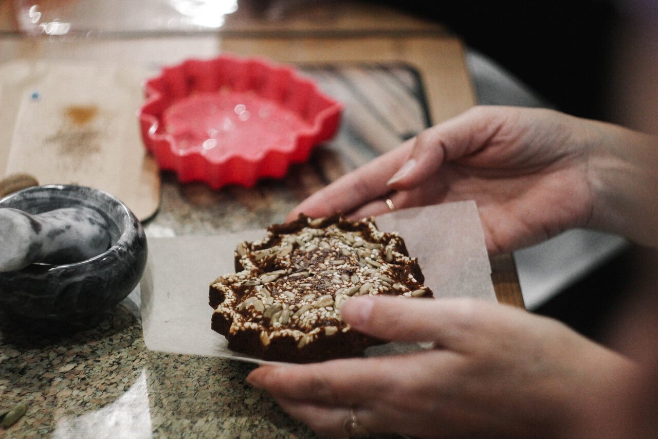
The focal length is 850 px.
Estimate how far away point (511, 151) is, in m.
0.562
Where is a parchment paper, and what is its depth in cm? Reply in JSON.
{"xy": [214, 259], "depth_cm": 51.9}
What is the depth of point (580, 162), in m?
0.575
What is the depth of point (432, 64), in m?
0.763
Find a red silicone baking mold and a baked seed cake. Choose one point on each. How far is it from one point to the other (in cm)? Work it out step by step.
Red silicone baking mold: at (234, 120), depth ≈ 65.6 cm
Baked seed cake: at (308, 287), depth ≈ 47.2 cm
Offset across the image ≈ 12.9 cm
Depth offset = 65.6 - 47.2 = 18.4 cm
Straight-line distance = sqrt(offset across the image^2 + depth offset^2) = sqrt(12.9^2 + 18.4^2) = 22.5 cm
